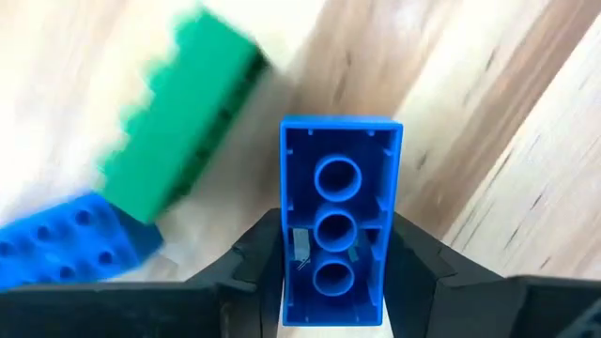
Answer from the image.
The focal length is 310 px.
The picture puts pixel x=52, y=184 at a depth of 5.2 in.
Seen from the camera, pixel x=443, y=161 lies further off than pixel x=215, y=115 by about 1.2 in.
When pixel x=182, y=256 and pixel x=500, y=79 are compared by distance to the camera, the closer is pixel x=500, y=79.
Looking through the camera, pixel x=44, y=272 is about 4.6 in away.
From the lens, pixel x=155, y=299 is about 1.4 in away.
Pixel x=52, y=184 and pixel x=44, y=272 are 1.5 in apart.
